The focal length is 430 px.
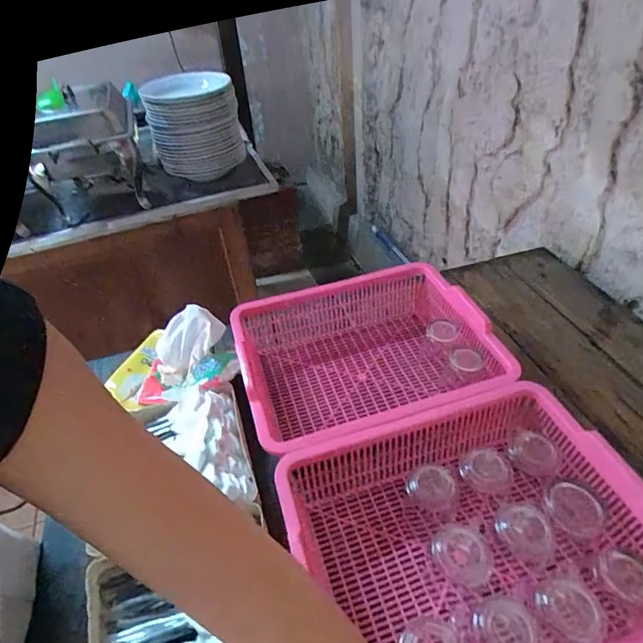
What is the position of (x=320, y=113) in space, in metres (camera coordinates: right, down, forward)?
(-0.004, -1.079, 2.233)

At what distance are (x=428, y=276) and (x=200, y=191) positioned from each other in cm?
62.8

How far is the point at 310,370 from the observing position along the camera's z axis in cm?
77.3

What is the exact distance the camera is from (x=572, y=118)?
939 mm

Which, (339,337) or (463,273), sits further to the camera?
(463,273)

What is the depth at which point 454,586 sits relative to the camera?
51.0cm

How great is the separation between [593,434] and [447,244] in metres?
1.103

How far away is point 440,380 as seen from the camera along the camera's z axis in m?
0.741

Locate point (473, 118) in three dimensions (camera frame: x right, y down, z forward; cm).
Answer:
(44.1, -58.8, 124.9)

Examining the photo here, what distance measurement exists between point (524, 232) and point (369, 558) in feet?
3.153

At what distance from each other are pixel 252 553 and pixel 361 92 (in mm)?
1805

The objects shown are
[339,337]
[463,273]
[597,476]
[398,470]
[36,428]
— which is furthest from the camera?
[463,273]

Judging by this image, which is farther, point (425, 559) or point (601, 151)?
point (601, 151)

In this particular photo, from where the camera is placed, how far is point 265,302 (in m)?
0.751

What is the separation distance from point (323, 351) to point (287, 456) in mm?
296

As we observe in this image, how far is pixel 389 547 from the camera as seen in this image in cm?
55.7

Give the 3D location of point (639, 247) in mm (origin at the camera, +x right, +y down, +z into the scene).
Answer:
(619, -145, 839)

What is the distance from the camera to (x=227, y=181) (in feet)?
3.525

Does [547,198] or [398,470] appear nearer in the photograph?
[398,470]

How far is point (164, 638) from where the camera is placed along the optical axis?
0.475 meters

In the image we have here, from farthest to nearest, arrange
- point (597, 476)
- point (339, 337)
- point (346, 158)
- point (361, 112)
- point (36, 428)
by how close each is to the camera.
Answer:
point (346, 158) > point (361, 112) > point (339, 337) > point (597, 476) > point (36, 428)

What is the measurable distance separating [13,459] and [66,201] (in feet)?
3.554

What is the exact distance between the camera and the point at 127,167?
98.4 cm
